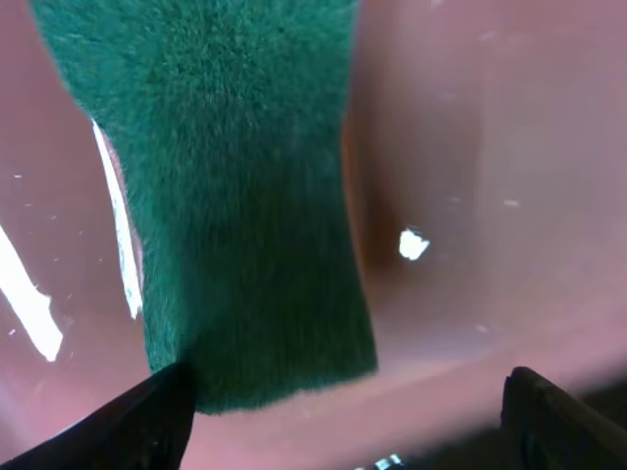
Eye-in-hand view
**Question:** Need depth of the surface at <205, 195> from the camera.
**Answer:** 9.0 cm

**Question:** What's the as-the-crow-flies distance from the surface at <76, 135> to the surface at <598, 213>?
**Answer:** 14.5 cm

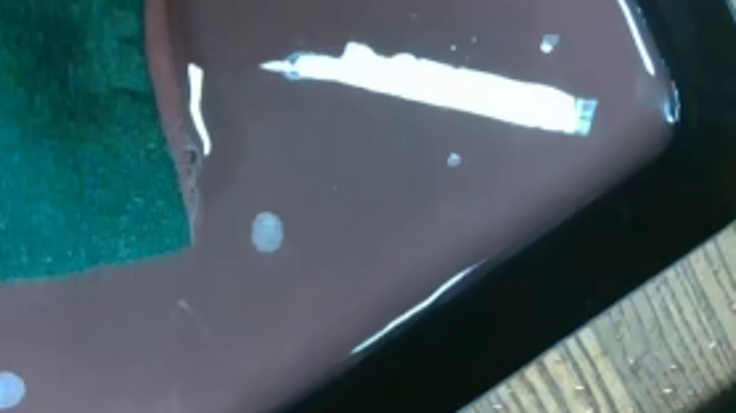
**Question:** Need depth of the surface at <504, 266> from the camera.
**Answer:** 25.3 cm

**Question:** What's the as-the-crow-flies distance from the surface at <586, 115> to the surface at <160, 136>?
**Answer:** 11.6 cm

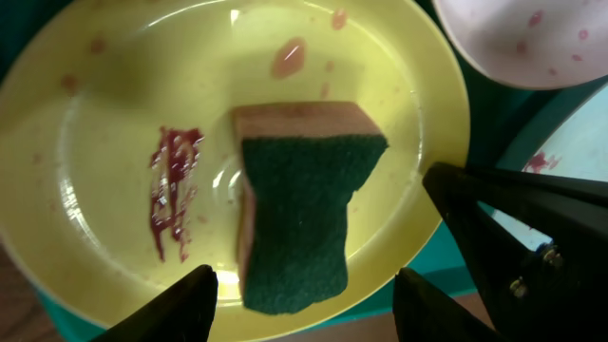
**Question:** Need depth of the surface at <527, 54> from the camera.
**Answer:** 14.1 cm

**Question:** What's the as-the-crow-flies distance from the surface at <301, 154> to the surface at <233, 113>?
**Answer:** 3.7 cm

